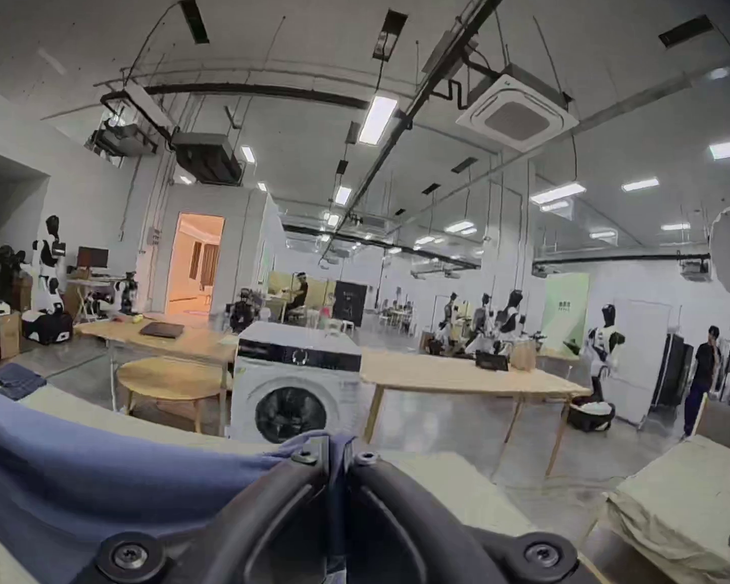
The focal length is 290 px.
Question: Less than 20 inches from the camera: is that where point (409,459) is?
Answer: no

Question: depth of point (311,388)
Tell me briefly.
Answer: The z-distance from the camera to point (311,388) is 45.6 inches.

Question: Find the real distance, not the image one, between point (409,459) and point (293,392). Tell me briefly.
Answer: The Euclidean distance from point (409,459) to point (293,392) measures 21.9 inches.

